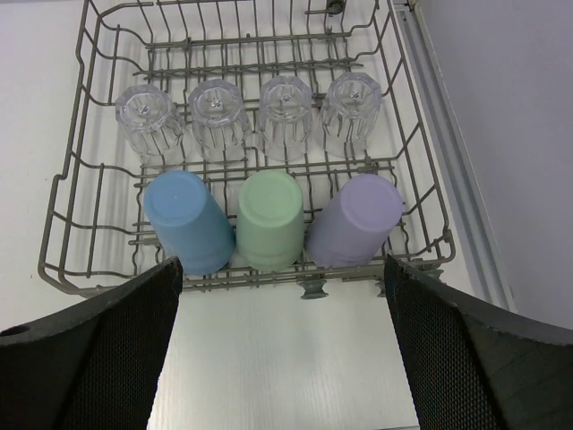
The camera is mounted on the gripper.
| the dish rack located at <172, 45> / the green cup located at <269, 217> distance | 16.2 inches |
| estimated depth of the blue cup located at <193, 230> | 13.0 inches |
| the blue cup located at <193, 230> breadth | 2.7 inches |
